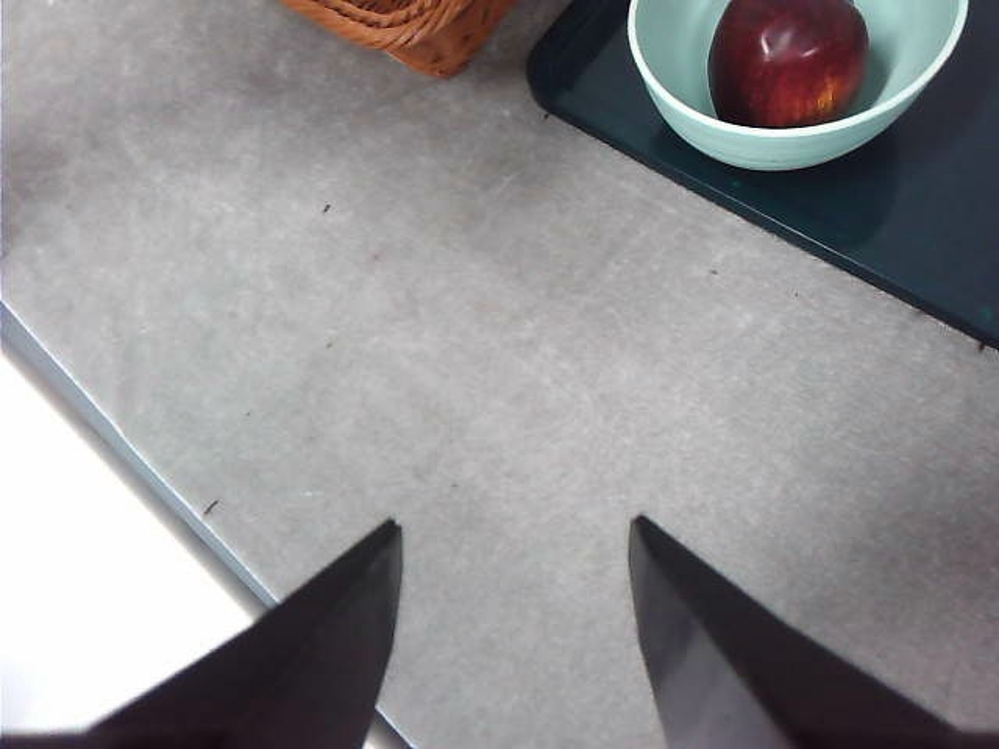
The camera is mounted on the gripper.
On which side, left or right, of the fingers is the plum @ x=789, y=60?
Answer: For the plum @ x=789, y=60, it's right.
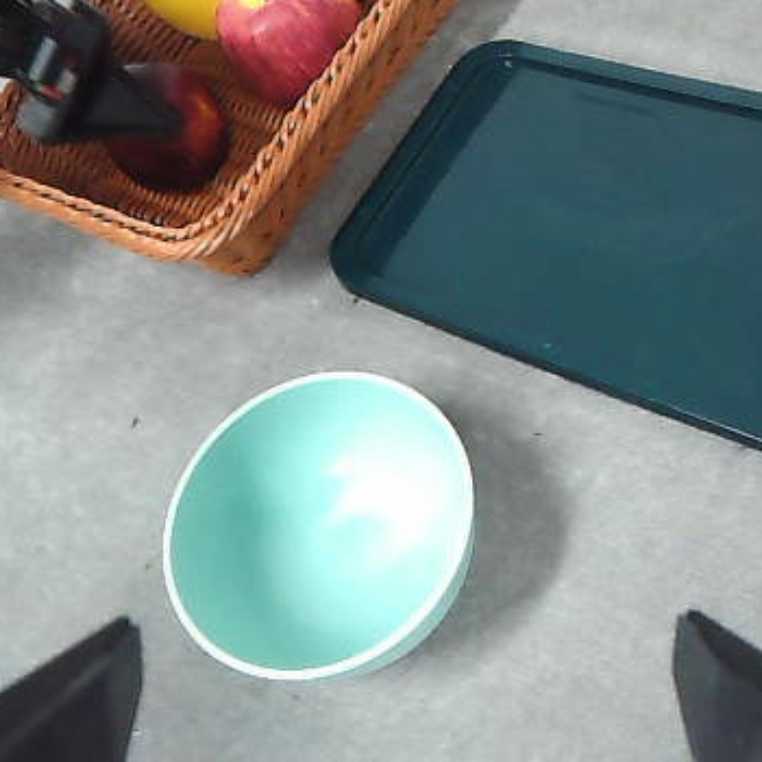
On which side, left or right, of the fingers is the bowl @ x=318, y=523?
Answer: For the bowl @ x=318, y=523, it's left.
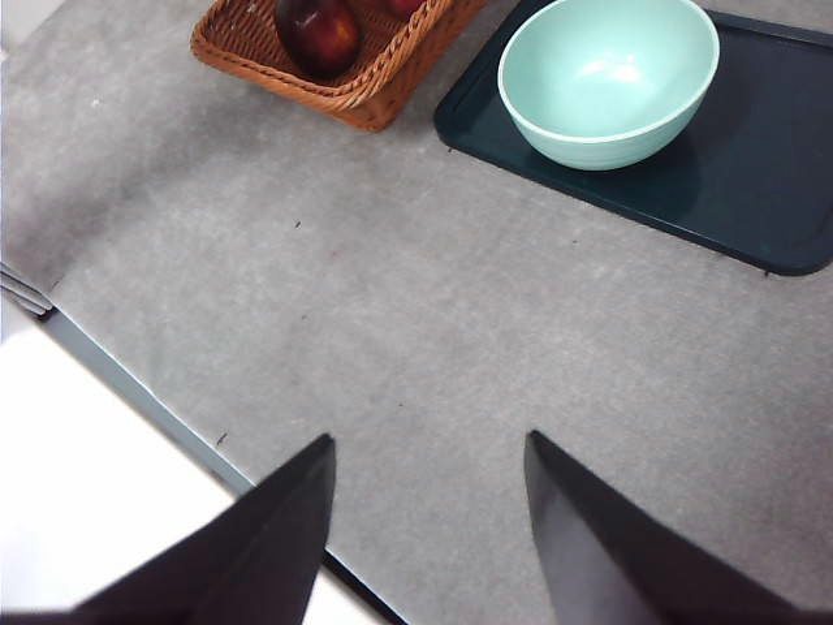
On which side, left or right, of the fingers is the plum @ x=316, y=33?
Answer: For the plum @ x=316, y=33, it's left.
